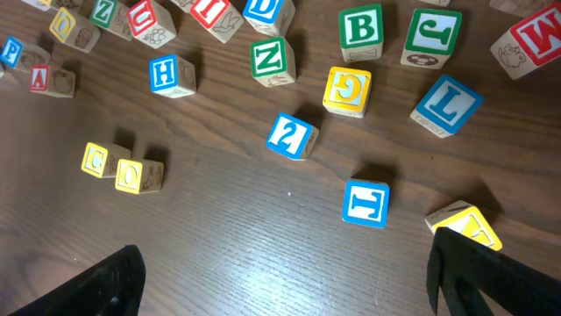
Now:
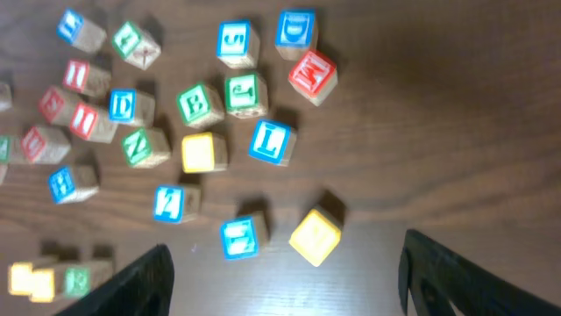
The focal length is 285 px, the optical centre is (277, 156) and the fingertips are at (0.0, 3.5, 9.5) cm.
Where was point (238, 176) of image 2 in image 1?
[373, 132]
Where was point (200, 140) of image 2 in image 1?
[354, 75]
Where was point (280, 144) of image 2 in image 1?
[464, 111]
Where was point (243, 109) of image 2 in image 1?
[427, 52]
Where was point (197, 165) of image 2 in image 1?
[341, 103]
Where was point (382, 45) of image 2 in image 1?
out of view
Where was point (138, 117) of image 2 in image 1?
[277, 21]
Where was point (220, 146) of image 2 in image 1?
[369, 89]
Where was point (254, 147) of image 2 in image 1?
[427, 103]
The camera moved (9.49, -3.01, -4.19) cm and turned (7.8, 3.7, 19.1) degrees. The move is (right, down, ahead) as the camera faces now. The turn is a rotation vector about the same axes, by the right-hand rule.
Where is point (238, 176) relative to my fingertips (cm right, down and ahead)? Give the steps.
In image 1: (373, 132)
Lens distortion: small
Without the rotation = (373, 132) rotated by (-7.8, -3.7, -19.1) degrees = (346, 144)
Disparity in x = 346 − 238 = 108 px
Pixels from centre = 346 − 277 = 69 px
Depth = (focal length × move right − pixels from centre × move ahead) ÷ disparity = (285 × 9.49 − 69 × (-4.19)) ÷ 108 = (2704.65 − (-289.11)) ÷ 108 = 2993.76 ÷ 108 = 27.7 cm
Right of the camera = (x − centre x) × depth ÷ focal length = (238 − 277) × 27.7 ÷ 285 = -3.8 cm
Down from the camera = (y − centre y) × depth ÷ focal length = (176 − 156) × 27.7 ÷ 285 = 1.9 cm
From the fingertips = (right, down, depth) − fingertips = (-3.8, 1.9, 27.7) − (0.0, 3.5, 9.5) = (-3.8, -1.6, 18.2) cm
Between the fingers? no
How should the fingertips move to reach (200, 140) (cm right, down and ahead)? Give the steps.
In image 1: (354, 75)
Lens distortion: small
Without the rotation = (354, 75) rotated by (-7.8, -3.7, -19.1) degrees = (310, 99)
Disparity in x = 310 − 200 = 110 px
Pixels from centre = 310 − 277 = 33 px
Depth = (focal length × move right − pixels from centre × move ahead) ÷ disparity = (285 × 9.49 − 33 × (-4.19)) ÷ 110 = (2704.65 − (-138.27)) ÷ 110 = 2842.92 ÷ 110 = 25.8 cm
Right of the camera = (x − centre x) × depth ÷ focal length = (200 − 277) × 25.8 ÷ 285 = -7.0 cm
Down from the camera = (y − centre y) × depth ÷ focal length = (140 − 156) × 25.8 ÷ 285 = -1.4 cm
From the fingertips = (right, down, depth) − fingertips = (-7.0, -1.4, 25.8) − (0.0, 3.5, 9.5) = (-7.0, -4.9, 16.3) cm
Between the fingers? no
